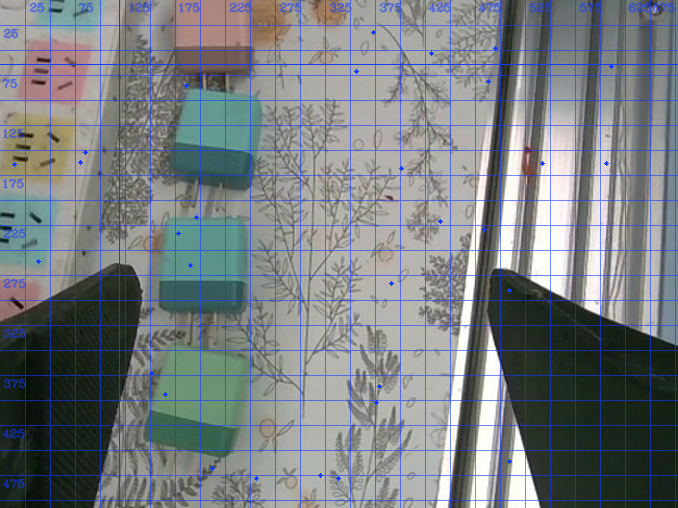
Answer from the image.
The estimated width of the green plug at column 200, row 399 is 4.1 centimeters.
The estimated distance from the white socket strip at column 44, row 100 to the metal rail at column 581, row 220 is 29.3 centimeters.
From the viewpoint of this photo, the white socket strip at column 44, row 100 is 29.9 centimeters away.
